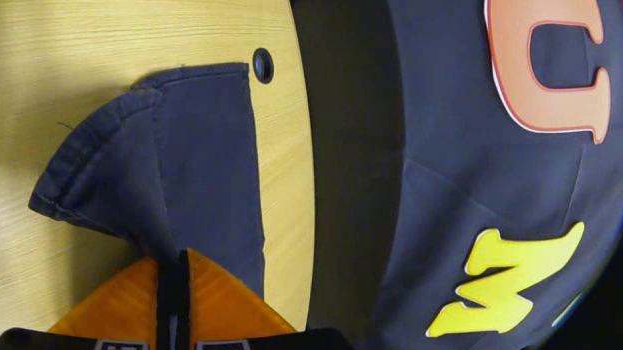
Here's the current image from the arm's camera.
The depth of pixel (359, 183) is 0.59 m.
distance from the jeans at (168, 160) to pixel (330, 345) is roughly 0.25 m
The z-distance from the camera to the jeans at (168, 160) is 0.27 m.
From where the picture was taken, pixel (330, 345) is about 0.08 m away.
